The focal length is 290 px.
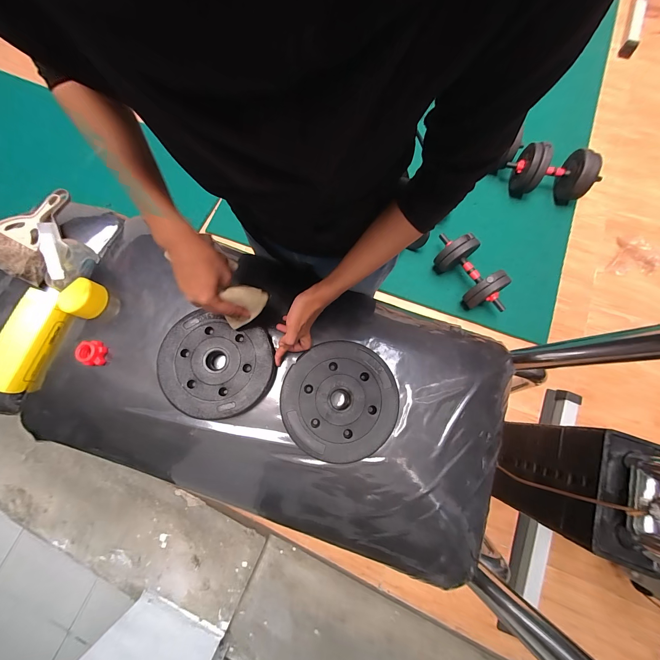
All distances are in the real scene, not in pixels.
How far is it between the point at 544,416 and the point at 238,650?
1.315m

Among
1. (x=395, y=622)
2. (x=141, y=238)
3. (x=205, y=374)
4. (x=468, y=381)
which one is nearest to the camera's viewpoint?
(x=205, y=374)

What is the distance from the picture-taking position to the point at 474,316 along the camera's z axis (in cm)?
121.1

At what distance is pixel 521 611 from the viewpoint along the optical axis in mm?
443

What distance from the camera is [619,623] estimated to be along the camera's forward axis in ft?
2.989

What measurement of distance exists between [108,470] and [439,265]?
1.445 m

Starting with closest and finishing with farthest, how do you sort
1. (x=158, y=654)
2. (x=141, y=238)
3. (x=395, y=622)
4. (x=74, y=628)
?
(x=141, y=238)
(x=158, y=654)
(x=395, y=622)
(x=74, y=628)

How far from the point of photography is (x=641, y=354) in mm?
451

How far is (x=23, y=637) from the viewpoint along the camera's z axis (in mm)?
1139

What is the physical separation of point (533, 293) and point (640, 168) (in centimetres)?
86.8

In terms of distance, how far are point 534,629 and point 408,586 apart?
2.186 feet

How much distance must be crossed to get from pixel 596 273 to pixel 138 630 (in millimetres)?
2055

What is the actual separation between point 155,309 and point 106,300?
0.093 meters

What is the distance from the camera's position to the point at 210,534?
0.962 meters

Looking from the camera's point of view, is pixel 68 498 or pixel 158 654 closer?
pixel 158 654

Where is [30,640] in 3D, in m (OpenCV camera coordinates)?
(-1.173, 1.215, 1.139)

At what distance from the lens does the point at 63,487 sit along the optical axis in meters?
1.008

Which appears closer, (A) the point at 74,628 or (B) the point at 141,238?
(B) the point at 141,238

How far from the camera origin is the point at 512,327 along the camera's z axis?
1.223 meters

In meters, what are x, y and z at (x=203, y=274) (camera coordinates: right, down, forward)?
(-0.159, -0.069, 0.366)

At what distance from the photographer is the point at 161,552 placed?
3.133 feet

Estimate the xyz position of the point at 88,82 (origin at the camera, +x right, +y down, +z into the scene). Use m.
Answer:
(-0.173, -0.178, 0.209)

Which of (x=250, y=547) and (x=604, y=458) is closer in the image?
(x=604, y=458)
